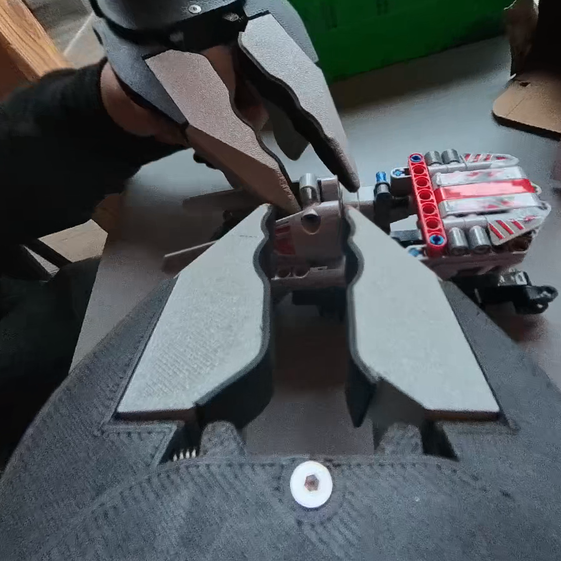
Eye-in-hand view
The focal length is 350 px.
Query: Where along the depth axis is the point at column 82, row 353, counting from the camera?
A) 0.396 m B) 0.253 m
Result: B)
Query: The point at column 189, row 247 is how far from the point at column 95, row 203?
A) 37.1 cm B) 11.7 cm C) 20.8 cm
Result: B)
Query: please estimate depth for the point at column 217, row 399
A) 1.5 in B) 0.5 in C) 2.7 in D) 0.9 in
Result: C)
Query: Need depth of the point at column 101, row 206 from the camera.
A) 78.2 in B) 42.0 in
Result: B)
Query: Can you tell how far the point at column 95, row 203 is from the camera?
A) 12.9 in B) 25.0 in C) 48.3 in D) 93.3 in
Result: A)
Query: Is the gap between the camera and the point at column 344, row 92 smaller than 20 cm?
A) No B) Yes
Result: A)
